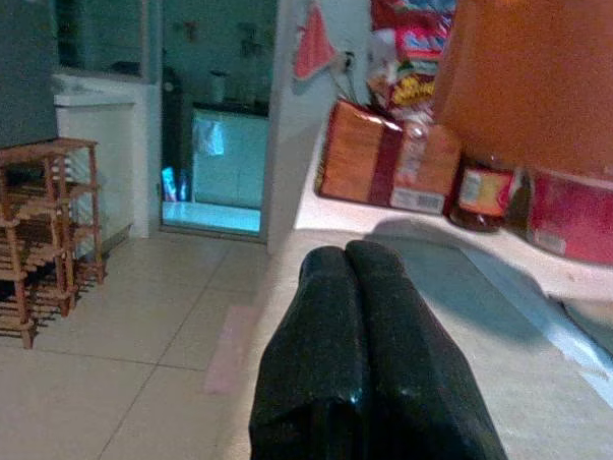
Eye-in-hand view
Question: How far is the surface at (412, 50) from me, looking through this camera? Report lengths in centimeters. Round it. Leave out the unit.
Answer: 43

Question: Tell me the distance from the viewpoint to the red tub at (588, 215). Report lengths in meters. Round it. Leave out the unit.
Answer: 0.40

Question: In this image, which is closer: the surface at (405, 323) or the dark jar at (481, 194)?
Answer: surface at (405, 323)

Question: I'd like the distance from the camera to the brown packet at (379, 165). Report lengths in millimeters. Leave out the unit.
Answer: 509

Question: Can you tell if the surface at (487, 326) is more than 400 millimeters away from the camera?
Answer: no

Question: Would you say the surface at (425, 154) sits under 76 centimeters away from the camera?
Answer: yes

